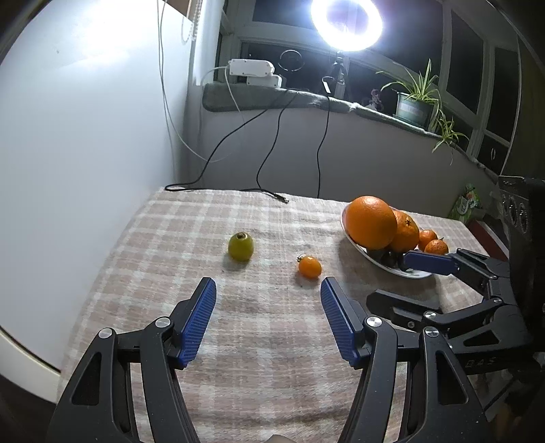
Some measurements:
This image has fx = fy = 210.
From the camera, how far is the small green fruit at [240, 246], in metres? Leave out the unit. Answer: 0.245
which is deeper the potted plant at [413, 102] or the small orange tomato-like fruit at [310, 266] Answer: potted plant
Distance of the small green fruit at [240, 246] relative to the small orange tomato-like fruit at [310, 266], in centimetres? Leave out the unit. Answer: 8.4
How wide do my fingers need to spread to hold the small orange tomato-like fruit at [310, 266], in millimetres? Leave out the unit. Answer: 29
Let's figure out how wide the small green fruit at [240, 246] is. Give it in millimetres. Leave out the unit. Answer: 31
